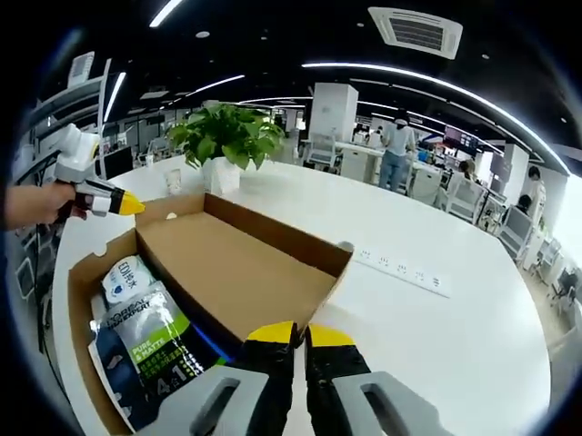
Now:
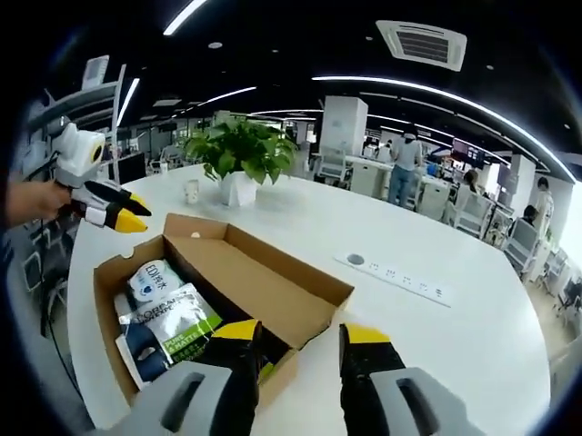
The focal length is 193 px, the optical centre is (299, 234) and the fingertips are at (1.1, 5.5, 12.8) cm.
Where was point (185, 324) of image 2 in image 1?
[153, 328]
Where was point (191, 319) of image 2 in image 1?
[159, 322]
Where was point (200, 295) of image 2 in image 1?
[169, 294]
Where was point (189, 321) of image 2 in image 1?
[157, 324]
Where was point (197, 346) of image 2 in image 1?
[164, 354]
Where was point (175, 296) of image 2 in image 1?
[143, 296]
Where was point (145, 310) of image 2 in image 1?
[115, 312]
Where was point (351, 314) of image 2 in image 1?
[334, 306]
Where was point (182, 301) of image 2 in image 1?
[150, 301]
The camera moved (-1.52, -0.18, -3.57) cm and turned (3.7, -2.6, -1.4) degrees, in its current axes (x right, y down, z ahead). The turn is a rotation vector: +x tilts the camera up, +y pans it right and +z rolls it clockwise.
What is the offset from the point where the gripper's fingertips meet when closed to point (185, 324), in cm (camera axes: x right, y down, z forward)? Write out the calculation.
Same point in image 1: (153, 328)
Lens distortion: too large to triangulate
Depth by eye: about 16.4 cm
Right of the camera: about -12.3 cm
Down from the camera: about 9.7 cm
From the fingertips = (right, down, depth) - fingertips = (-12.3, 9.7, 16.4) - (1.1, 5.5, 12.8) = (-13.4, 4.2, 3.6) cm
Between the fingers? no
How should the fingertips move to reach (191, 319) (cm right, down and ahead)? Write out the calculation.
Same point in image 1: (159, 322)
Lens distortion: too large to triangulate
Depth by eye: about 17.2 cm
Right of the camera: about -11.9 cm
Down from the camera: about 9.4 cm
From the fingertips = (right, down, depth) - fingertips = (-11.9, 9.4, 17.2) - (1.1, 5.5, 12.8) = (-13.0, 3.9, 4.4) cm
Between the fingers? no
